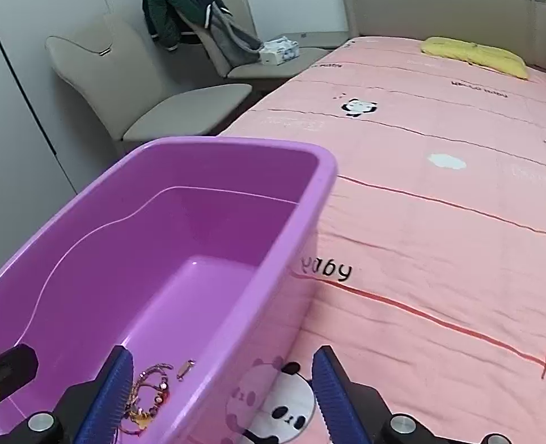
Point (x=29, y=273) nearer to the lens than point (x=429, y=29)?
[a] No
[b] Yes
b
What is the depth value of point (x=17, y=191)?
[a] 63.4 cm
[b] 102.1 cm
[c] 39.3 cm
b
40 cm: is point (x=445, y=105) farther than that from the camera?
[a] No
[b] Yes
b
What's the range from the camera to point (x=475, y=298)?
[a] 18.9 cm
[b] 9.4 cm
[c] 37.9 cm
c
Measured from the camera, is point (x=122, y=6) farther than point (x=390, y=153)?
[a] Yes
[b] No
a
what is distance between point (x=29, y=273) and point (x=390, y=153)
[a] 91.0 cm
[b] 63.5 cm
b
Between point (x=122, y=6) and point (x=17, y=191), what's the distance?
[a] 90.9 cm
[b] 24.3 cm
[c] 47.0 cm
a
